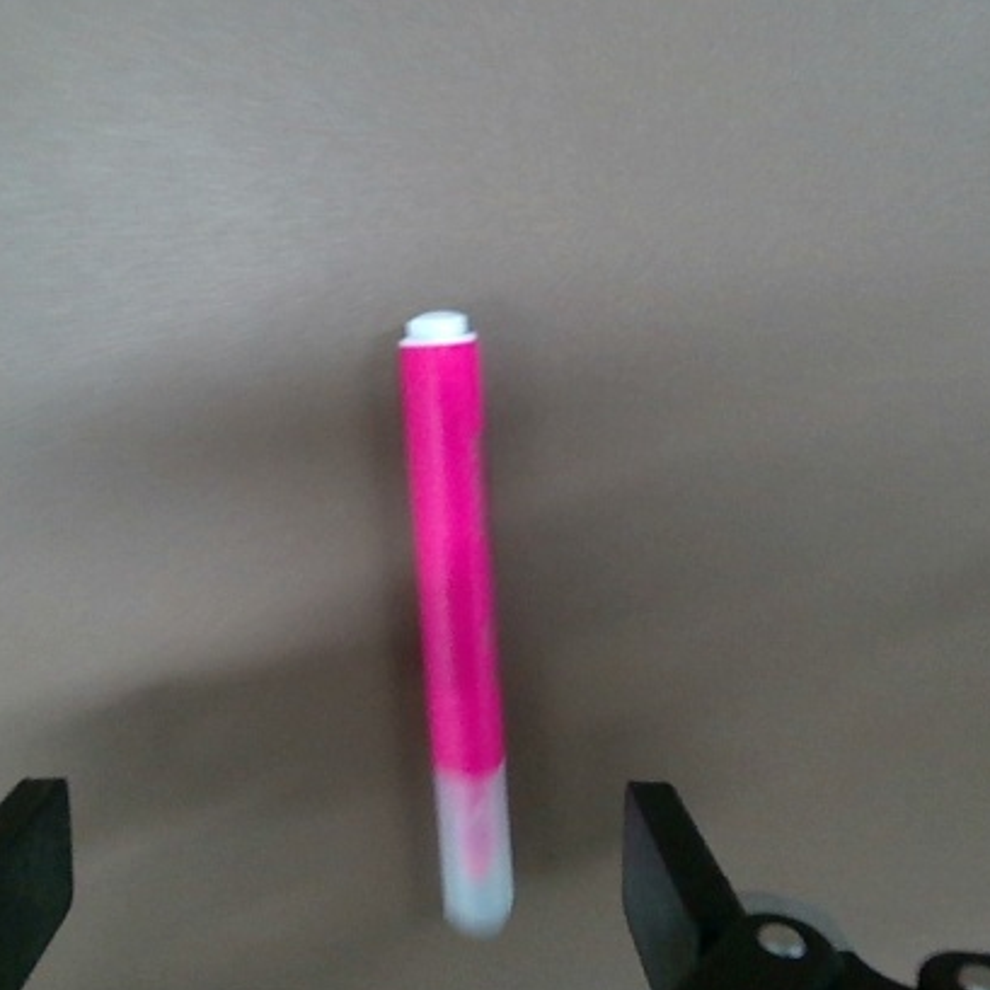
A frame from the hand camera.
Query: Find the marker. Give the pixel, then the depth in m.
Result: (456,608), 0.185m
